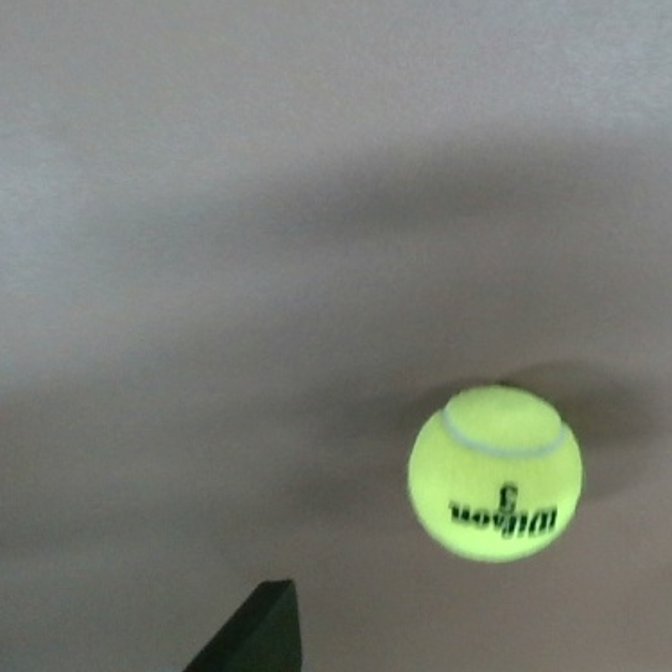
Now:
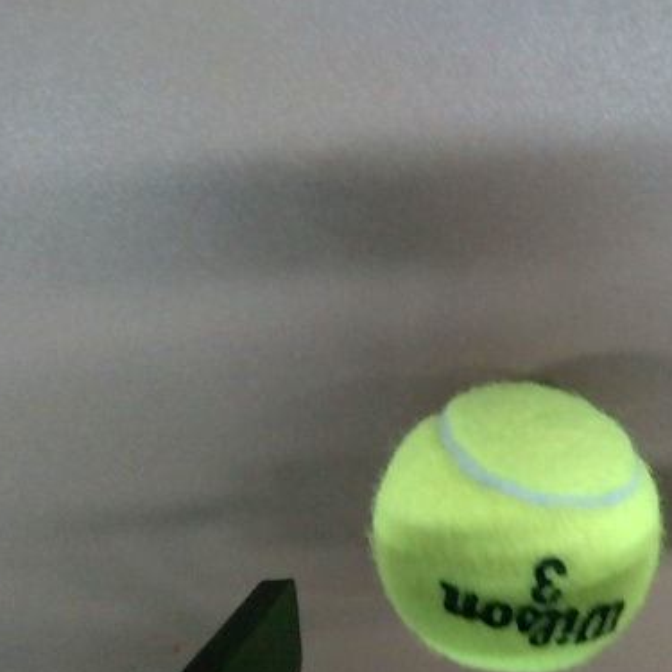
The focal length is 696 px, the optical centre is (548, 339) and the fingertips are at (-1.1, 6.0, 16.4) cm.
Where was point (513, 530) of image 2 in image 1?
[486, 471]
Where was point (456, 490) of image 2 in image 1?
[452, 450]
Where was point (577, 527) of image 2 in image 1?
[523, 468]
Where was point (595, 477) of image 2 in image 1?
[533, 439]
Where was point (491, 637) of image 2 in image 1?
[479, 532]
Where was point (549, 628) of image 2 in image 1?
[511, 526]
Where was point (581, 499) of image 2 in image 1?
[524, 451]
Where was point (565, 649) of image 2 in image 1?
[522, 540]
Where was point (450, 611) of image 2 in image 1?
[455, 519]
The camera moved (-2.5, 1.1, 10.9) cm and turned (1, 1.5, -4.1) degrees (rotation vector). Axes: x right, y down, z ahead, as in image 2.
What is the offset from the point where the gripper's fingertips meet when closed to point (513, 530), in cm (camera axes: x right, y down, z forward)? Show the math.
In image 1: (486, 471)
Lens distortion: small
Without the rotation = (486, 471) rotated by (-1, -1.5, 4.1) degrees = (458, 479)
Parallax in x = 458 - 513 = -55 px
Pixels from centre = 458 - 548 = -90 px
Depth = (focal length * move right - pixels from centre * move ahead) / parallax = (696 * (-2.5) - (-90) * 10.9) / (-55) = (-1740 - (-981)) / (-55) = -759 / (-55) = 13.8 cm
Right of the camera = (x - centre x) * depth / focal length = (513 - 548) * 13.8 / 696 = -0.7 cm
Down from the camera = (y - centre y) * depth / focal length = (530 - 339) * 13.8 / 696 = 3.8 cm
Offset = (right, down, depth) - fingertips = (-0.7, 3.8, 13.8) - (-1.1, 6.0, 16.4) = (0.4, -2.2, -2.6) cm
If I closed now, would that point be between the fingertips? no
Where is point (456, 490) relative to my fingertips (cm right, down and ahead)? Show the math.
In image 1: (452, 450)
Lens distortion: small
Without the rotation = (452, 450) rotated by (-1, -1.5, 4.1) degrees = (425, 455)
Parallax in y = 455 - 490 = -35 px
Pixels from centre = 455 - 339 = 116 px
Depth = (focal length * move down - pixels from centre * move ahead) / parallax = (696 * 1.1 - 116 * 10.9) / (-35) = (765.6 - 1264.4) / (-35) = -498.8 / (-35) = 14.3 cm
Right of the camera = (x - centre x) * depth / focal length = (456 - 548) * 14.3 / 696 = -1.9 cm
Down from the camera = (y - centre y) * depth / focal length = (490 - 339) * 14.3 / 696 = 3.1 cm
Offset = (right, down, depth) - fingertips = (-1.9, 3.1, 14.3) - (-1.1, 6.0, 16.4) = (-0.8, -2.9, -2.1) cm
If I closed now, would that point be between the fingertips? no
